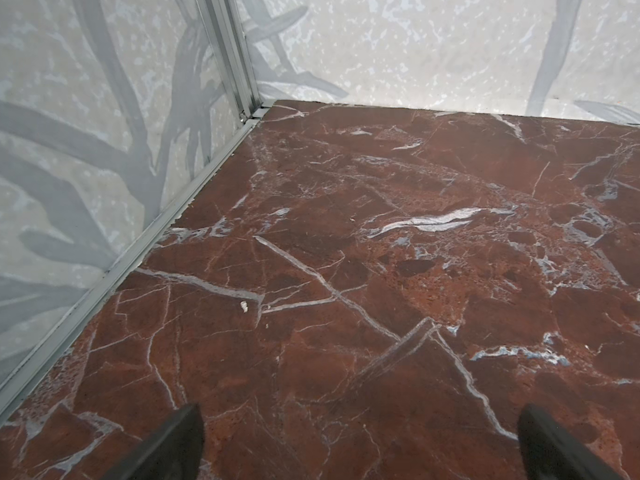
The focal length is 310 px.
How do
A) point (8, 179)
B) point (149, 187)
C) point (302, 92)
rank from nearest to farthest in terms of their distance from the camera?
point (8, 179), point (149, 187), point (302, 92)

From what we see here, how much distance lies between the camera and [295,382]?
0.181 meters

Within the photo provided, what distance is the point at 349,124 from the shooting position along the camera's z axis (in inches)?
14.49

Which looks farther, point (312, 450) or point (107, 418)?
point (107, 418)

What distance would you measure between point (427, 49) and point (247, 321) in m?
0.354

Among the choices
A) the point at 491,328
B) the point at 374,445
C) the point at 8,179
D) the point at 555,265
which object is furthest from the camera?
the point at 8,179

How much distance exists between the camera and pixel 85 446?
17.8 centimetres

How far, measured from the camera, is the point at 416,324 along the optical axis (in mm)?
191

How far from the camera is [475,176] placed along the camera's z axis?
27.9 cm

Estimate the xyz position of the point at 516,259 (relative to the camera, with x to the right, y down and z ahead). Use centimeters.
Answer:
(14.4, 1.3, 21.1)

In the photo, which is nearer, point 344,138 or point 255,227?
point 255,227

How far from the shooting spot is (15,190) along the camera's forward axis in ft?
0.858

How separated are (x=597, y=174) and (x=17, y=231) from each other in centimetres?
48.1

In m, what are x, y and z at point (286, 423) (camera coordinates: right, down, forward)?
(-0.016, 0.090, 0.167)

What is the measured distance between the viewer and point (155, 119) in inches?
14.21

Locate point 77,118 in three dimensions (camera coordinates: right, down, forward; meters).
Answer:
(-0.199, -0.095, 0.294)

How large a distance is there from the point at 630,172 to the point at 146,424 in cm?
41.6

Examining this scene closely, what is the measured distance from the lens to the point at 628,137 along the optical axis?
0.947 feet

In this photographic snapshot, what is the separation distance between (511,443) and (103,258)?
35.7 cm

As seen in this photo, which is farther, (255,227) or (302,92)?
(302,92)

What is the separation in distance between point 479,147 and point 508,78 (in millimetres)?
119

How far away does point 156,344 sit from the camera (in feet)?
0.694

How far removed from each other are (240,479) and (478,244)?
0.202 metres
